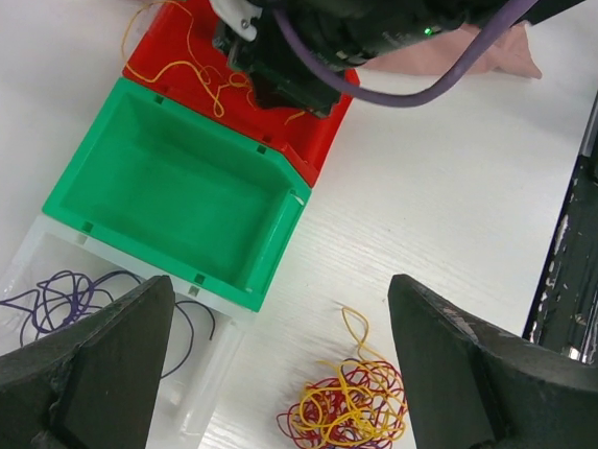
The lateral move that lines the hand up with the green tray seen at (172, 188) is 10.1cm left.
The green tray seen at (172, 188) sits 41.7cm from the camera.
